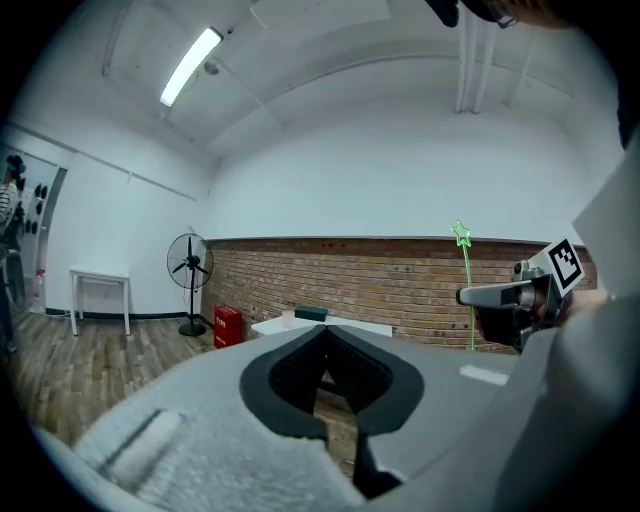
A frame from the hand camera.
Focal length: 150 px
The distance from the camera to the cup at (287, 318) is 0.9 m.
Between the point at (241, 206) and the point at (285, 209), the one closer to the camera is the point at (285, 209).
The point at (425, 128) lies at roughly 1.0 m from the camera.
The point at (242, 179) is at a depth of 1.9 m.
